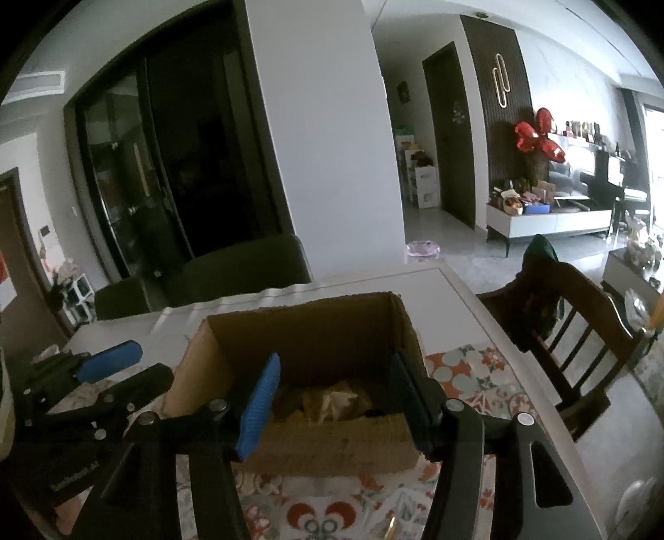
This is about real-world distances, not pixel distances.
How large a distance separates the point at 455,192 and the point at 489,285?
161.4cm

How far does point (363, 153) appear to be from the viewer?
45.69 inches

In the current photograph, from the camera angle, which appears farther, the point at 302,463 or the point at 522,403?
the point at 522,403

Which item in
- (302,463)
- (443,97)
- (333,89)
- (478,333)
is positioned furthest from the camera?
(443,97)

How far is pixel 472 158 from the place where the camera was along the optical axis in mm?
2126

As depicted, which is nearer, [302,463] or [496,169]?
[302,463]

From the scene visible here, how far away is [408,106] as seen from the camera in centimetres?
315.4

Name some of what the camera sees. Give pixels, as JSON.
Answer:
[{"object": "wooden chair", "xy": [581, 332]}]

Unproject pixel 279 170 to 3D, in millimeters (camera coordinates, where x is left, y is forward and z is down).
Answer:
(284, 1176, -583)

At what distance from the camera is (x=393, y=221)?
136.7 centimetres

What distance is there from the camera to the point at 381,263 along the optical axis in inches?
59.21

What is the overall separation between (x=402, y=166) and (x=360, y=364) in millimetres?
3717

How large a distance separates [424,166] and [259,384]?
12.049 ft

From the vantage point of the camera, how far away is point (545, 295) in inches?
17.03

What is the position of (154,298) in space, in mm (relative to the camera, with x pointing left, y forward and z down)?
(1435, 1647, 95)

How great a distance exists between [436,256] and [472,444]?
5.760 ft

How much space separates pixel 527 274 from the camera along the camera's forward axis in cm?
47.1

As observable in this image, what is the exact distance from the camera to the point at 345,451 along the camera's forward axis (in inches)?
6.99
